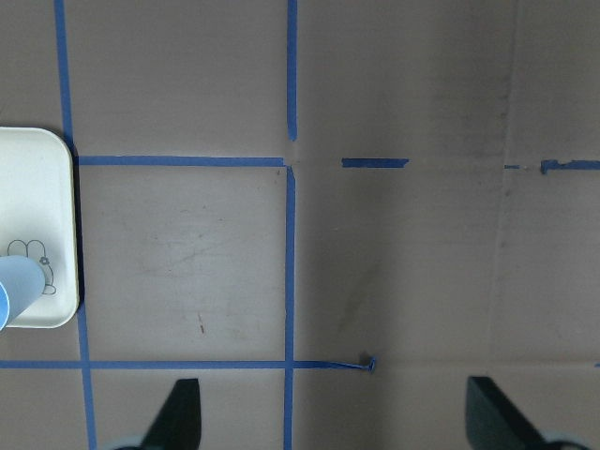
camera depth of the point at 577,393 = 53.6 cm
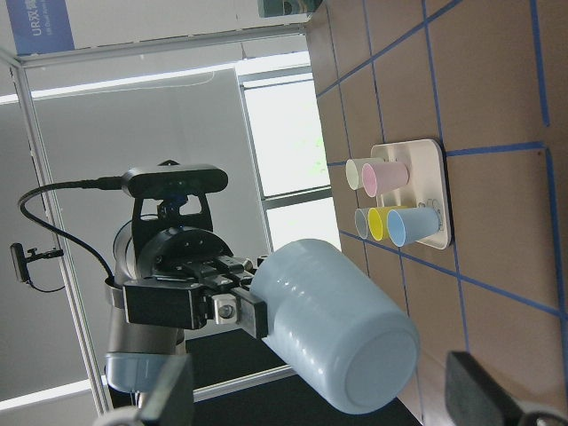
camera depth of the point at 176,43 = 141.3 cm
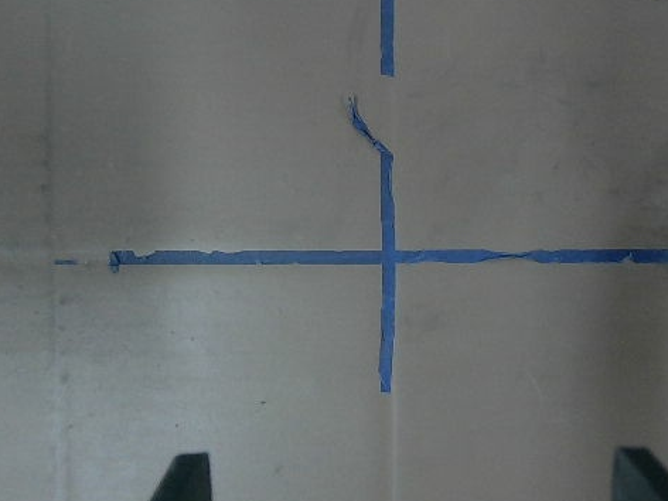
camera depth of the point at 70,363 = 51.7 cm
